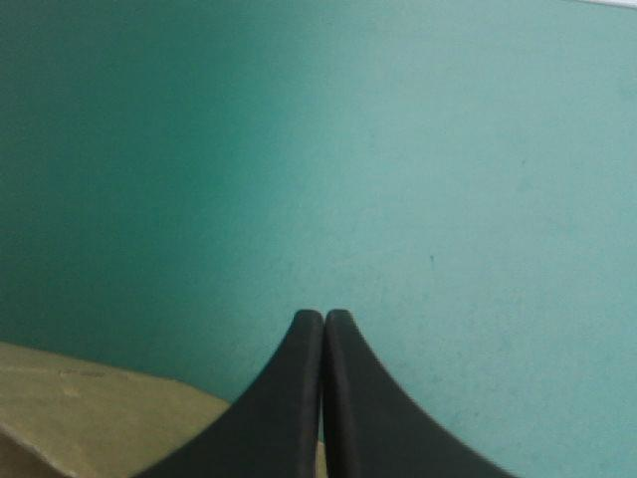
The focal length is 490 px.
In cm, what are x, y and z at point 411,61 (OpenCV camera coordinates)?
(6.5, -10.7, 34.1)

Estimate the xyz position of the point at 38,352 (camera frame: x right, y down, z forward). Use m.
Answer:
(-0.158, 0.077, 0.281)

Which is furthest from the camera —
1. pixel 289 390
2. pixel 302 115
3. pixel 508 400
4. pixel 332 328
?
pixel 302 115

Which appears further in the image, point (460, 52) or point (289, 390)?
point (460, 52)

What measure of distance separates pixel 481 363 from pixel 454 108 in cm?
16.3

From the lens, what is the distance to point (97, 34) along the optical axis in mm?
355

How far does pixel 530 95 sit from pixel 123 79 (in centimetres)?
27.6

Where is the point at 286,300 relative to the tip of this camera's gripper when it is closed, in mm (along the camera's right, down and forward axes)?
(-19, 17, 165)

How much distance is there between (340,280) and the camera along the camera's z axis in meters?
0.290

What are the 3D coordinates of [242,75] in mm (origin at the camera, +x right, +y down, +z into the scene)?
(-52, -97, 341)

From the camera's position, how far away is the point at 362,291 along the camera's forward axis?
287 millimetres

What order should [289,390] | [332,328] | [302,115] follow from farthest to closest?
[302,115] > [332,328] > [289,390]

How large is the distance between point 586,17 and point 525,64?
6.4cm

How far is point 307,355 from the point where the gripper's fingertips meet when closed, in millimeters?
28

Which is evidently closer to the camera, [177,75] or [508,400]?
[508,400]

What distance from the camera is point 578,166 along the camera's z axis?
0.309 m

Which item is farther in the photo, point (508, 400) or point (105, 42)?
point (105, 42)

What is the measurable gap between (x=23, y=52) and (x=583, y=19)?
39.8cm

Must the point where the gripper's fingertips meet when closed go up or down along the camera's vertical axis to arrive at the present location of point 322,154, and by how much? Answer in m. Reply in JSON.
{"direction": "up", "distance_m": 0.072}

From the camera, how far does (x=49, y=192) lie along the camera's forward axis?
31.6 centimetres

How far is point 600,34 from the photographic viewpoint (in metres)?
0.345

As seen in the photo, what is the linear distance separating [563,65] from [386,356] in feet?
0.752

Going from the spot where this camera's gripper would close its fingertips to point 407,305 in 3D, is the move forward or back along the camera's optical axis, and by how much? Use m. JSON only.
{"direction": "forward", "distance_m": 0.161}

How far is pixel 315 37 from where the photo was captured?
0.350 meters

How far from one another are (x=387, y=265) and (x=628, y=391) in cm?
14.2

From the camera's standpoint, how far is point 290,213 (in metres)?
0.305

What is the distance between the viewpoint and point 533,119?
322mm
